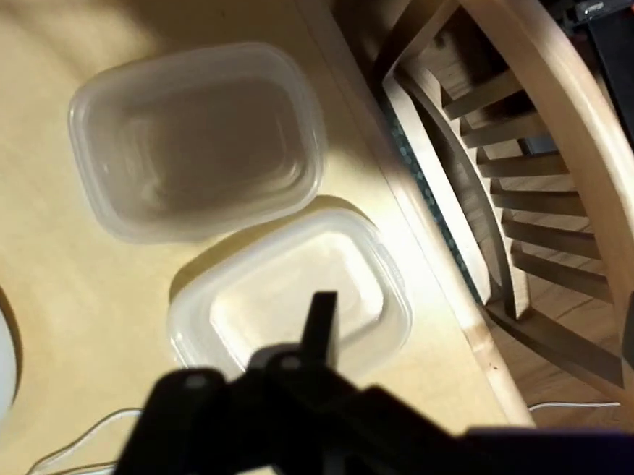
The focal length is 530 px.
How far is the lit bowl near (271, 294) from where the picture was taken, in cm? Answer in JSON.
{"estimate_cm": 55.1}
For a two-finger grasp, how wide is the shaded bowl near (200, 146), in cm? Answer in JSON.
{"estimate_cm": 21.7}
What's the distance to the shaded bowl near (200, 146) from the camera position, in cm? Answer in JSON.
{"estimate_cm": 51.7}
